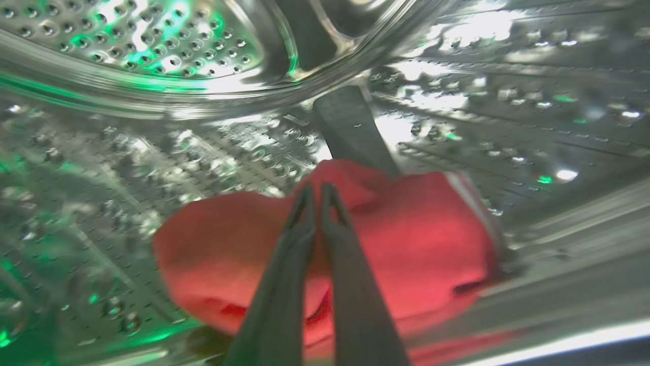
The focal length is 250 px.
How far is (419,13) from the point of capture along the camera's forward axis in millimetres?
263

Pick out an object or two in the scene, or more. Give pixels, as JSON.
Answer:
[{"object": "grey rib", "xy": [351, 126]}, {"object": "shiny perforated drum", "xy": [152, 152]}, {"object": "red garment", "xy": [422, 229]}]

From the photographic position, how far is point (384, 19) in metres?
0.277

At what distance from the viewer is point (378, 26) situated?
284mm

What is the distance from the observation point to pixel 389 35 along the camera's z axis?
28.6 cm
